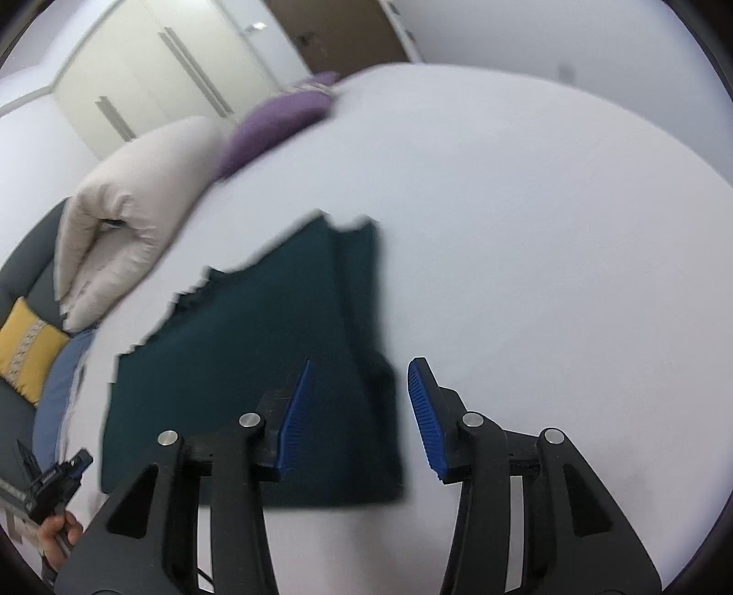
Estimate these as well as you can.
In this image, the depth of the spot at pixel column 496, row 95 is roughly 0.35 metres.
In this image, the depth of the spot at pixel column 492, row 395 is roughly 0.14 metres.
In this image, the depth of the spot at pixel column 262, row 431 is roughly 0.07 metres.
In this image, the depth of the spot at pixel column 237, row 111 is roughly 1.72 metres.
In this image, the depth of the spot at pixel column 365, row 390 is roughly 0.17 metres.
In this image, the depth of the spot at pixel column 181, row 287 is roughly 0.42 metres.
